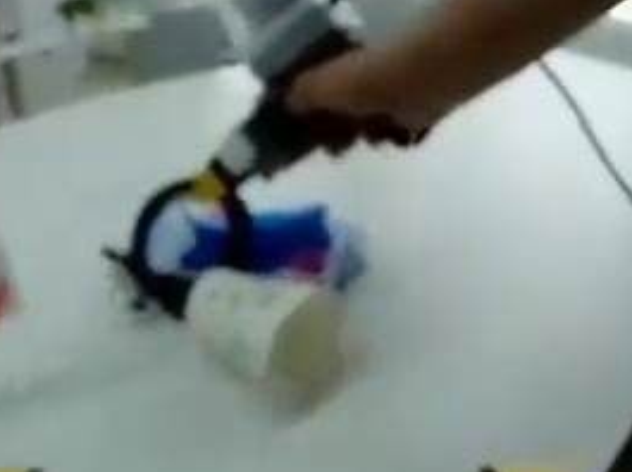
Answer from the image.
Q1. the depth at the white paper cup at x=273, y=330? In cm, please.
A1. 28.1 cm

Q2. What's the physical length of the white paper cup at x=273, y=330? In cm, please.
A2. 10.1 cm

